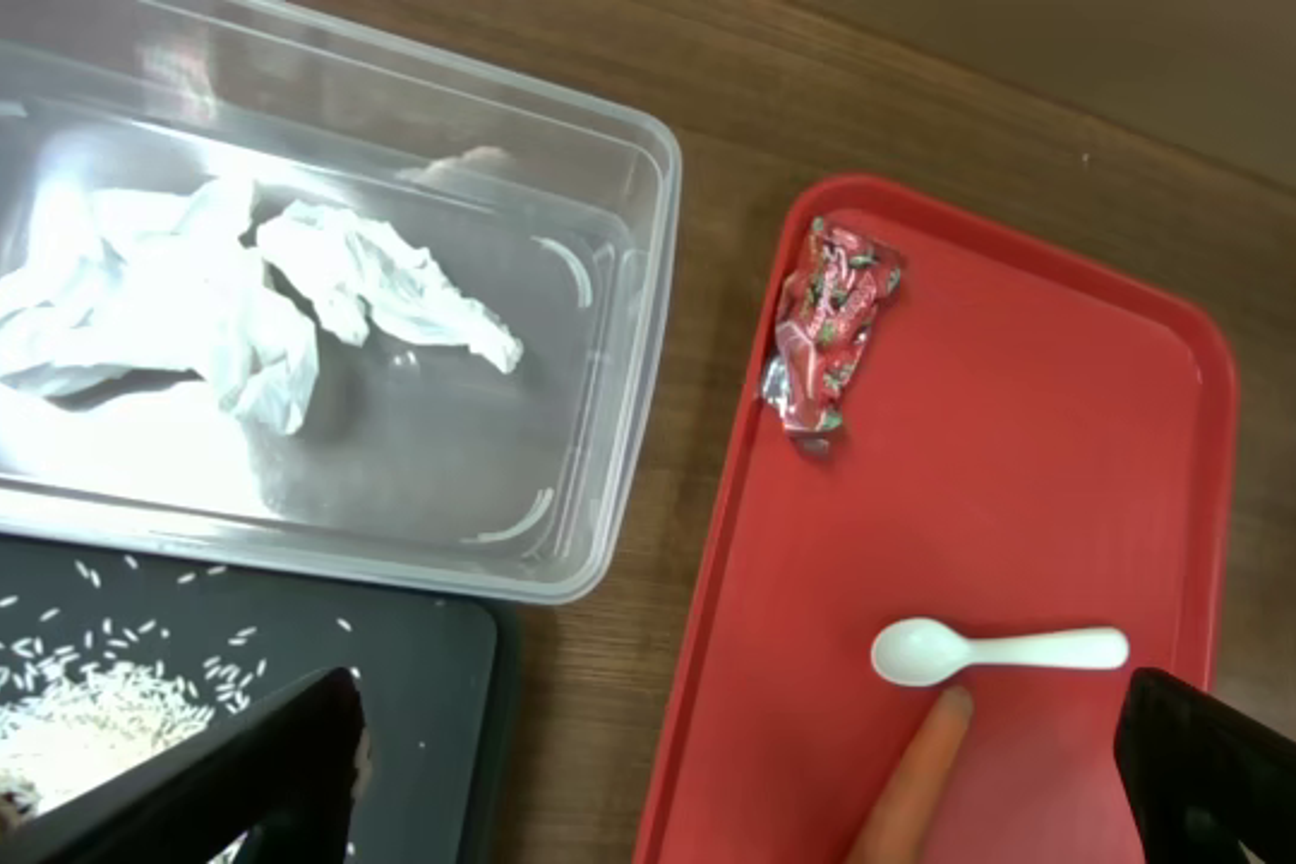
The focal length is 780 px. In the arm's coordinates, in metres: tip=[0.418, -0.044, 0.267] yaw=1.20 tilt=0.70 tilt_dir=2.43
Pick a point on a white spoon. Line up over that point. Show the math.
White spoon: at (925, 651)
Going straight down, the gripper lands at: (579, 616)
Gap right in the picture ≈ 0.168 m
Gap up in the picture ≈ -0.017 m
Picture right, in the arm's axes = (cos(yaw), sin(yaw)) = (cos(1.20), sin(1.20)) = (0.362, 0.932)
Picture up, in the arm's axes = (-sin(yaw), cos(yaw)) = (-0.932, 0.362)
Move = gap right · picture right + gap up · picture up = 0.168 · (0.362, 0.932) + (-0.017) · (-0.932, 0.362) = (0.077, 0.150) m
Target = tip + move = (0.418, -0.044) + (0.077, 0.150) = (0.495, 0.106) m
Length of the move = √(0.077² + 0.150²) = 0.169 m
Lined up before moving (within 0.02 m)? 0.169 ≥ 0.02, so no
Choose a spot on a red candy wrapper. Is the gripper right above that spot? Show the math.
Red candy wrapper: at (838, 286)
Going straight down, the gripper lands at: (579, 616)
Gap right in the picture ≈ 0.122 m
Gap up in the picture ≈ 0.167 m
Picture right, in the arm's axes = (cos(yaw), sin(yaw)) = (cos(1.20), sin(1.20)) = (0.362, 0.932)
Picture up, in the arm's axes = (-sin(yaw), cos(yaw)) = (-0.932, 0.362)
Move = gap right · picture right + gap up · picture up = 0.122 · (0.362, 0.932) + 0.167 · (-0.932, 0.362) = (-0.111, 0.174) m
Target = tip + move = (0.418, -0.044) + (-0.111, 0.174) = (0.307, 0.130) m
Length of the move = √((-0.111)² + 0.174²) = 0.206 m
Lined up (within 0.02 m)? 0.206 ≥ 0.02, so no
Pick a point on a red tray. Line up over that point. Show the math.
Red tray: at (1011, 507)
Going straight down, the gripper lands at: (579, 616)
Gap right in the picture ≈ 0.231 m
Gap up in the picture ≈ 0.058 m
Picture right, in the arm's axes = (cos(yaw), sin(yaw)) = (cos(1.20), sin(1.20)) = (0.362, 0.932)
Picture up, in the arm's axes = (-sin(yaw), cos(yaw)) = (-0.932, 0.362)
Move = gap right · picture right + gap up · picture up = 0.231 · (0.362, 0.932) + 0.058 · (-0.932, 0.362) = (0.030, 0.236) m
Target = tip + move = (0.418, -0.044) + (0.030, 0.236) = (0.448, 0.192) m
Length of the move = √(0.030² + 0.236²) = 0.238 m
Lined up before moving (within 0.02 m)? 0.238 ≥ 0.02, so no
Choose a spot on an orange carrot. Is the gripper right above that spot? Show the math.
Orange carrot: at (915, 807)
Going straight down, the gripper lands at: (579, 616)
Gap right in the picture ≈ 0.156 m
Gap up in the picture ≈ -0.087 m
Picture right, in the arm's axes = (cos(yaw), sin(yaw)) = (cos(1.20), sin(1.20)) = (0.362, 0.932)
Picture up, in the arm's axes = (-sin(yaw), cos(yaw)) = (-0.932, 0.362)
Move = gap right · picture right + gap up · picture up = 0.156 · (0.362, 0.932) + (-0.087) · (-0.932, 0.362) = (0.138, 0.114) m
Target = tip + move = (0.418, -0.044) + (0.138, 0.114) = (0.556, 0.070) m
Length of the move = √(0.138² + 0.114²) = 0.179 m
Lined up (within 0.02 m)? 0.179 ≥ 0.02, so no
